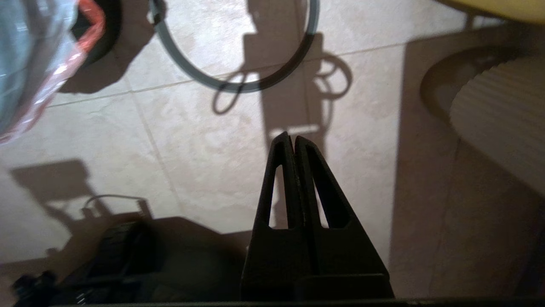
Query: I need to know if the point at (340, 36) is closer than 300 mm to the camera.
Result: no
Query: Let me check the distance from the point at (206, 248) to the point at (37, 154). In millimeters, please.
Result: 403 mm
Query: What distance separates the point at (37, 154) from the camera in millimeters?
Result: 535 mm
